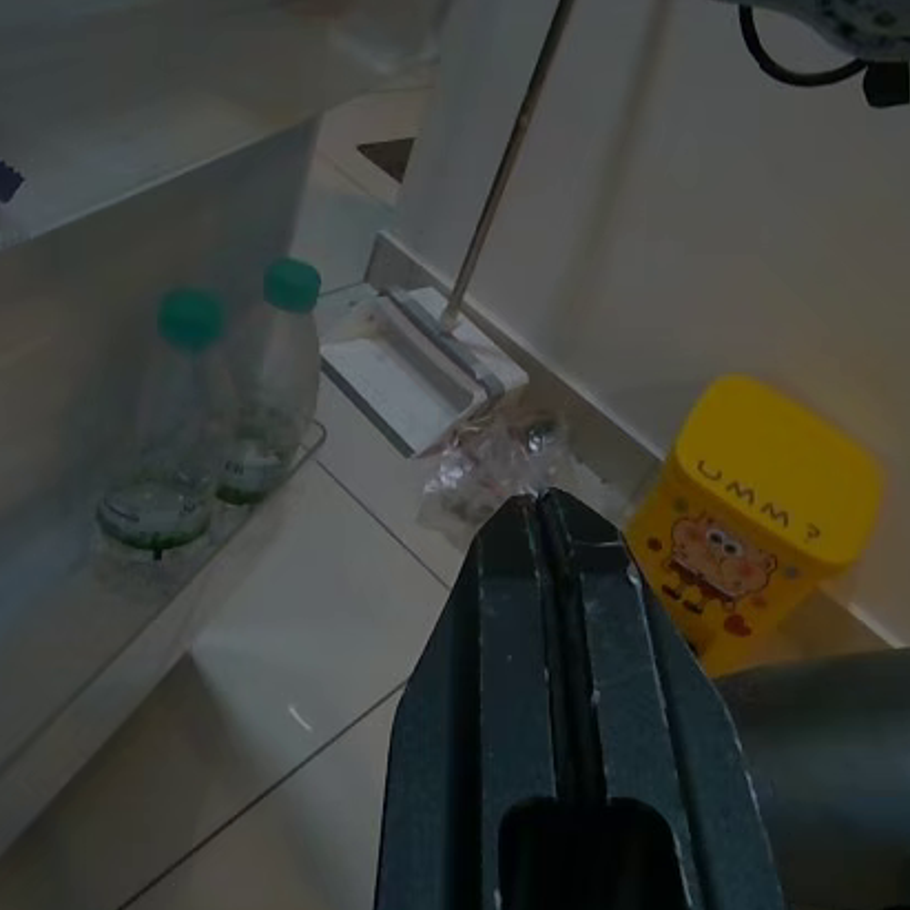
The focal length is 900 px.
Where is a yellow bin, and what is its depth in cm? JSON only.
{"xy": [764, 503], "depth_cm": 84.6}
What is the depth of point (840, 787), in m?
0.237
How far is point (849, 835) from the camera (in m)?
0.233
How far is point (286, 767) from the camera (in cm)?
80.0
